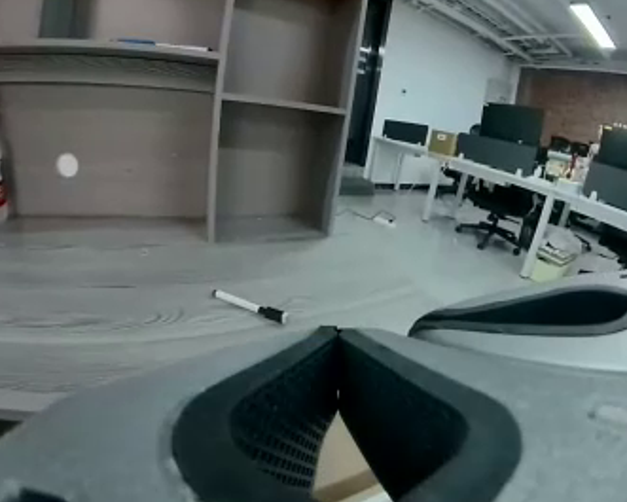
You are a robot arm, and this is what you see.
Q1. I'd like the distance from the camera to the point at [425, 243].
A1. 232.0 centimeters

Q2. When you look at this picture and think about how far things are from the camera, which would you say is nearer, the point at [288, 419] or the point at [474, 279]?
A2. the point at [288, 419]

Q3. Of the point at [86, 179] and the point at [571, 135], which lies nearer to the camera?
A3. the point at [86, 179]

